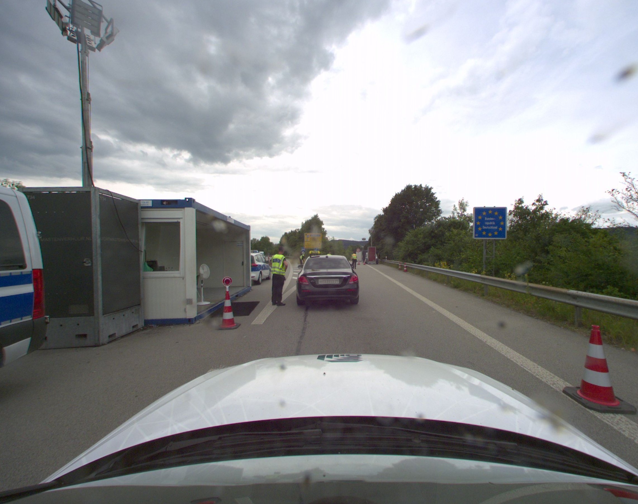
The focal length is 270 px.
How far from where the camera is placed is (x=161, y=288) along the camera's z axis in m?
6.29

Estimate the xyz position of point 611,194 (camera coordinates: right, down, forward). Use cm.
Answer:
(1050, -203, 903)

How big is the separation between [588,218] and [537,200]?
2505 mm

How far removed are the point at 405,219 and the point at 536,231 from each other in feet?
98.7

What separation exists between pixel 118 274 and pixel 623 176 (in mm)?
14466

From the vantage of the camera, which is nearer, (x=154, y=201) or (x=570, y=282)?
(x=154, y=201)

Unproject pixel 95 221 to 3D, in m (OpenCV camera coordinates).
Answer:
(-3.78, -0.51, 4.88)

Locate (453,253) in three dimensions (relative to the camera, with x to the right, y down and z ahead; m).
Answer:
(9.62, 0.10, 18.75)

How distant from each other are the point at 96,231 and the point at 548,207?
17.9 meters

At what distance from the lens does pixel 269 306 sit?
797 cm

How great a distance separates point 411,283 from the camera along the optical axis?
13.4 metres

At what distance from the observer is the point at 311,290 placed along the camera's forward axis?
7193 mm

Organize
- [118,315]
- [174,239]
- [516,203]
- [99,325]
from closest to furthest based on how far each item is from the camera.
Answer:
1. [99,325]
2. [118,315]
3. [174,239]
4. [516,203]

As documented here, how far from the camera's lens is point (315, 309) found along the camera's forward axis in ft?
21.6

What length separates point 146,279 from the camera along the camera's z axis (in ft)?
20.6

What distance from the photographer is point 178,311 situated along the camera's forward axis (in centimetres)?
629

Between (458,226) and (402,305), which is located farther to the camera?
(458,226)

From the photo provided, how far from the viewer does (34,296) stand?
3363 mm

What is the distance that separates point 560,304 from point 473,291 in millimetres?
3826

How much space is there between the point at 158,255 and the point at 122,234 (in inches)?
163

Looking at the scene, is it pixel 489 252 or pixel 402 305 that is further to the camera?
pixel 489 252

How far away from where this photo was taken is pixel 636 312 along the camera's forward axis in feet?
13.2

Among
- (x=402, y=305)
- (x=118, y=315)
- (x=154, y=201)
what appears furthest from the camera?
(x=402, y=305)
